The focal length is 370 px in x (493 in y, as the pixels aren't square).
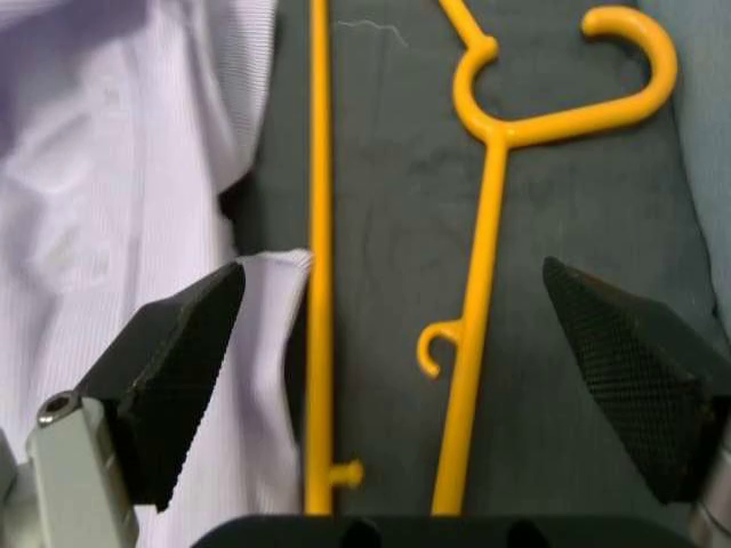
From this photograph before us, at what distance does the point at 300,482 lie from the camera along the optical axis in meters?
0.170

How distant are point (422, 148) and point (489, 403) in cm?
11.1

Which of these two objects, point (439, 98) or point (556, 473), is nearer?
point (556, 473)

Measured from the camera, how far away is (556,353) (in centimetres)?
16.9

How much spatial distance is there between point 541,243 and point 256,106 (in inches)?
7.20

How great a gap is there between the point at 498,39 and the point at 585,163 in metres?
0.078

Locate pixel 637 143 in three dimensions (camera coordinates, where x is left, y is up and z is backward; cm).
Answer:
(-14.3, 5.2, -19.0)

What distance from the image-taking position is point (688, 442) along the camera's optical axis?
68 millimetres

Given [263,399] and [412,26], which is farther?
[412,26]

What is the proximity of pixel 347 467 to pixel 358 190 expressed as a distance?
0.112m

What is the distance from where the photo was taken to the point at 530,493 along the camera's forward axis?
6.03 inches

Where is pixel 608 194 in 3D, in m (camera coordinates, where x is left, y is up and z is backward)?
(-0.124, 0.031, -0.186)

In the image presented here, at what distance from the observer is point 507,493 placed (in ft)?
0.507

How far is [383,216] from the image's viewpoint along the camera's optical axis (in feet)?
0.675

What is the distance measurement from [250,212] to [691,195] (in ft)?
0.764

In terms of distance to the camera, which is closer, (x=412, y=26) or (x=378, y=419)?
(x=378, y=419)

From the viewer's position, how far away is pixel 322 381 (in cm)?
17.6

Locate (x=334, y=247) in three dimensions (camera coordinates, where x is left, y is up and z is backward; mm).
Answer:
(15, 12, -205)

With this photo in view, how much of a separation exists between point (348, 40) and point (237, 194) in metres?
0.107

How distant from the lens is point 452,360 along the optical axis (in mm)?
175

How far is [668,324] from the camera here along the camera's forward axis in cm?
8.1
